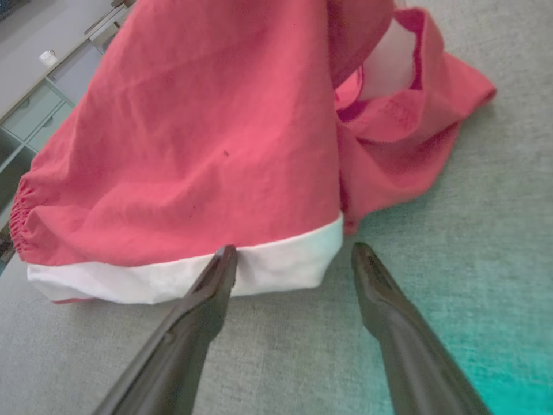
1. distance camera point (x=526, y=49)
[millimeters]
121 millimeters.
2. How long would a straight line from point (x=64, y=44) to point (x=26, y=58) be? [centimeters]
Straight line: 30 centimeters.
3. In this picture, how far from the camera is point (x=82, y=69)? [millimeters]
Looks like 2064 millimeters.
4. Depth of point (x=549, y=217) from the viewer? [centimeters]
The depth is 8 centimeters.
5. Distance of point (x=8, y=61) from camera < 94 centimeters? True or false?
False
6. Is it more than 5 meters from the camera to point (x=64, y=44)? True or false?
False
